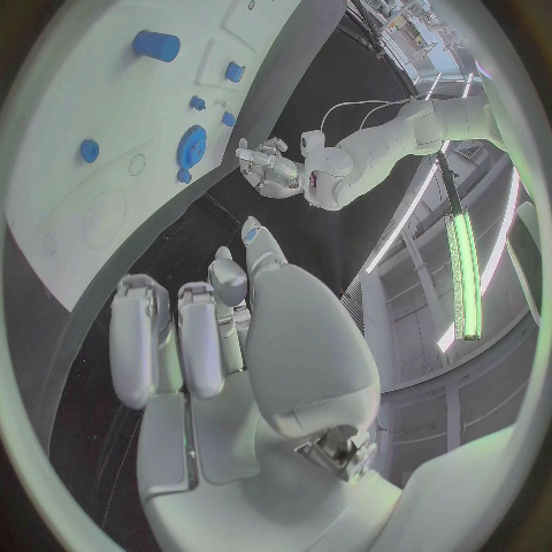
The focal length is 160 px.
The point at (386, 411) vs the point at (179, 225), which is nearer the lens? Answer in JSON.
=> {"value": "point at (179, 225)"}
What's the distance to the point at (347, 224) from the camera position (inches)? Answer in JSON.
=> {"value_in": 43.3}
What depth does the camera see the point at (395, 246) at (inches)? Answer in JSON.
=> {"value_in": 93.3}
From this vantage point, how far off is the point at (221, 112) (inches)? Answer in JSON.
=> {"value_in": 8.4}
